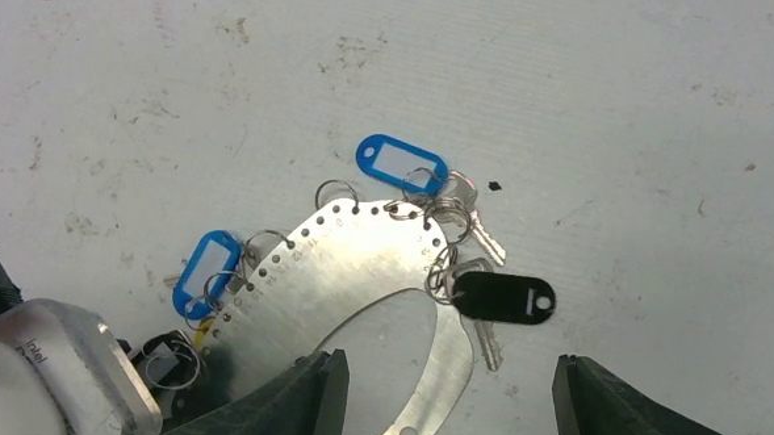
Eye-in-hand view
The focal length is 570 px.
**Looking at the picture, what's the actual width of the blue tag at (388, 158)?**
0.8 inches.

**What would the blue tag at (388, 158) measure tip to tip?**
1.9 inches.

